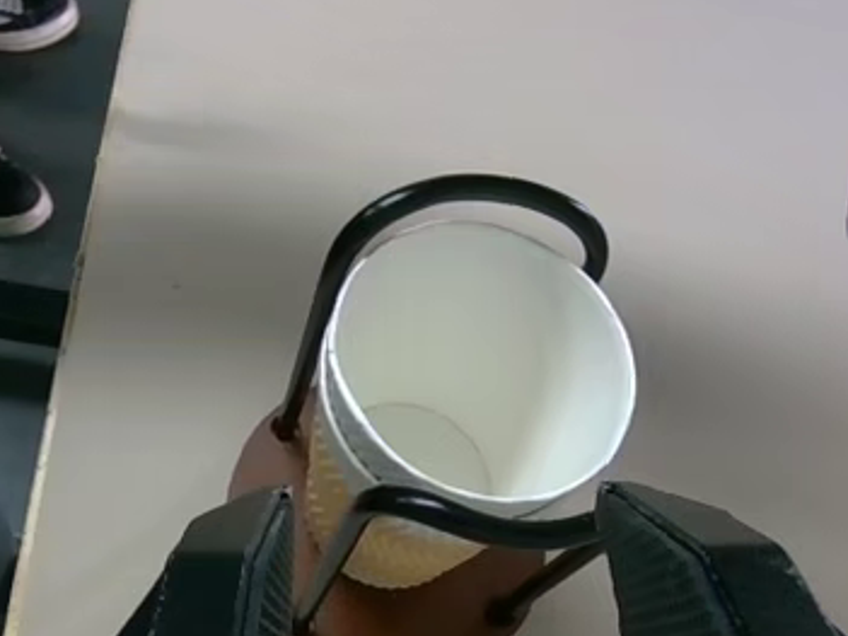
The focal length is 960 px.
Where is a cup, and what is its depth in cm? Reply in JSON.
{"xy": [479, 368], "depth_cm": 26.9}
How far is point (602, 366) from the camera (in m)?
0.234
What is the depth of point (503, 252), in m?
0.238
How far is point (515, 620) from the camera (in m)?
0.303
